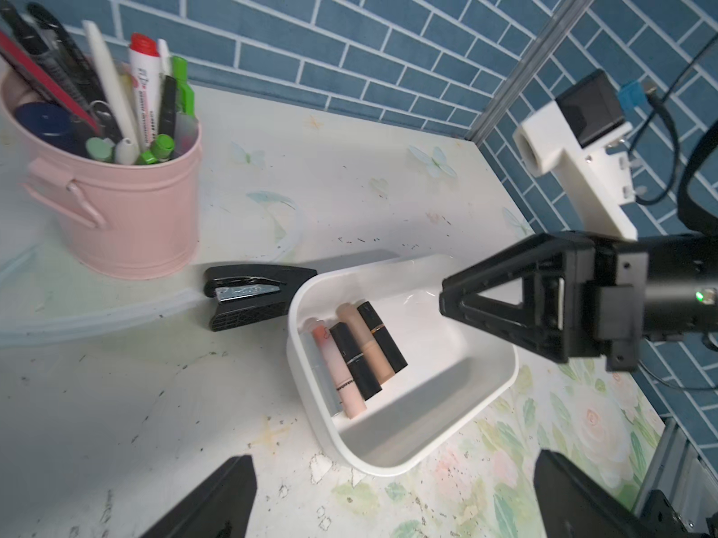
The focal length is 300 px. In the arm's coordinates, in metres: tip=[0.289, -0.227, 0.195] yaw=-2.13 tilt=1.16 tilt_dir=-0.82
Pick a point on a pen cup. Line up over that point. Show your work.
Pen cup: at (126, 210)
Spot straight below the gripper: (270, 494)
Error right in the image ~ -0.138 m
Error up in the image ~ 0.139 m
Image right, in the arm's axes = (cos(yaw), sin(yaw)) = (cos(-2.13), sin(-2.13)) = (-0.531, -0.848)
Image up, in the arm's axes = (-sin(yaw), cos(yaw)) = (0.848, -0.531)
Move = error right * image right + error up * image up = -0.138 * (-0.531, -0.848) + 0.139 * (0.848, -0.531) = (0.191, 0.043) m
Target = tip + move = (0.289, -0.227) + (0.191, 0.043) = (0.480, -0.184) m
Distance to move = sqrt(0.191**2 + 0.043**2) = 0.196 m
Lined up already (within 0.02 m)? 0.196 >= 0.02, so no
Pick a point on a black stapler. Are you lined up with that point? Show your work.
Black stapler: at (252, 290)
Spot straight below the gripper: (270, 494)
Error right in the image ~ -0.053 m
Error up in the image ~ 0.144 m
Image right, in the arm's axes = (cos(yaw), sin(yaw)) = (cos(-2.13), sin(-2.13)) = (-0.531, -0.848)
Image up, in the arm's axes = (-sin(yaw), cos(yaw)) = (0.848, -0.531)
Move = error right * image right + error up * image up = -0.053 * (-0.531, -0.848) + 0.144 * (0.848, -0.531) = (0.150, -0.032) m
Target = tip + move = (0.289, -0.227) + (0.150, -0.032) = (0.439, -0.259) m
Distance to move = sqrt(0.150**2 + (-0.032)**2) = 0.153 m
Lined up (within 0.02 m)? 0.153 >= 0.02, so no
